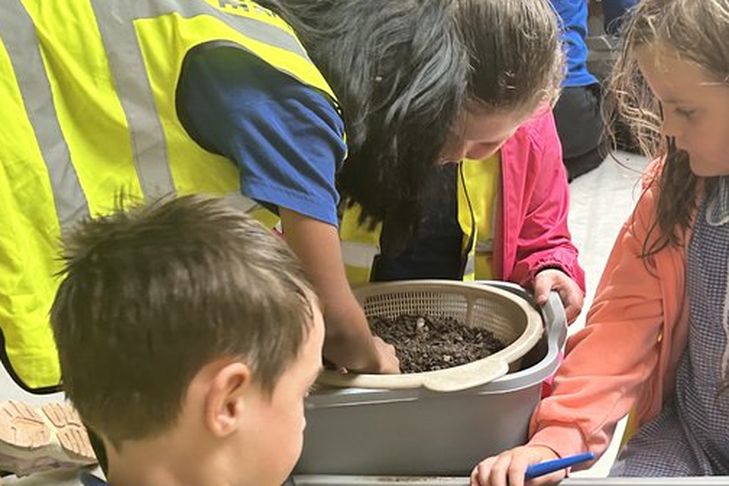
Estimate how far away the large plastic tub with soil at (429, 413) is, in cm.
157.0
